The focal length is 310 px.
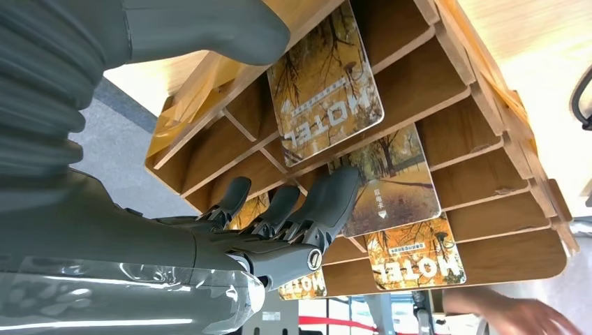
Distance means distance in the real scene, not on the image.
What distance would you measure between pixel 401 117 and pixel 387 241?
93 millimetres

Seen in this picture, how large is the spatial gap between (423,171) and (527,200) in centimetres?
6.0

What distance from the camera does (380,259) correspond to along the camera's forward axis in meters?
0.196

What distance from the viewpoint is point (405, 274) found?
18.5cm

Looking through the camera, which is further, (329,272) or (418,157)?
(329,272)

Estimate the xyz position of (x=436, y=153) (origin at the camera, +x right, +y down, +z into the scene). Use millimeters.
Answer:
(65, -6, 144)

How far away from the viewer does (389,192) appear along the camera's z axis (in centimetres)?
15.3

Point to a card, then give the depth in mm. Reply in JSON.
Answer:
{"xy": [394, 189], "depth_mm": 151}

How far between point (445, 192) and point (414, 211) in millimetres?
27

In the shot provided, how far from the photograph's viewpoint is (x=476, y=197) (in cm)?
14.8

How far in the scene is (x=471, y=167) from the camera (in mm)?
155

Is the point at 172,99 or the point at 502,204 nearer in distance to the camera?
the point at 502,204

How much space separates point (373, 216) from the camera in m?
0.158

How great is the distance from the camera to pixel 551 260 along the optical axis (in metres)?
0.159

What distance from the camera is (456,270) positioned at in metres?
0.167

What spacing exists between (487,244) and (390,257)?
0.182 feet

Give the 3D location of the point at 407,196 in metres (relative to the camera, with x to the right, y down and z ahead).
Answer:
(0.053, 0.014, 0.147)

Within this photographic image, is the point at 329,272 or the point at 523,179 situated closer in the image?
the point at 523,179
